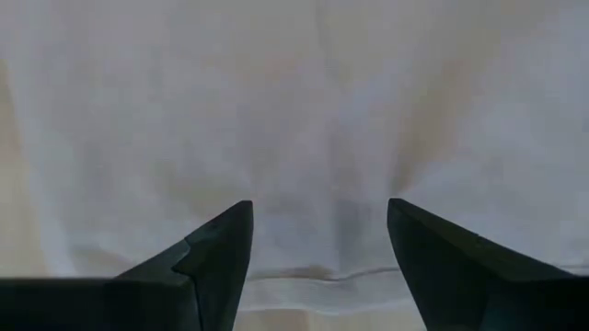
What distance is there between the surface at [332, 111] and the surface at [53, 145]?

Approx. 112 millimeters.

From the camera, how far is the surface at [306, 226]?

Approx. 118 millimeters.

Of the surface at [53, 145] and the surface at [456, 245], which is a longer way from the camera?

The surface at [53, 145].

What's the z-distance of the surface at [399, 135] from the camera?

Approx. 113 millimeters.

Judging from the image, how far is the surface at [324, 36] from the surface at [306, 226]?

Approx. 72 millimeters.

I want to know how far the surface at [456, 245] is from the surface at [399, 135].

Approx. 52 millimeters.

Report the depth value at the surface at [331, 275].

Approx. 120 millimeters.

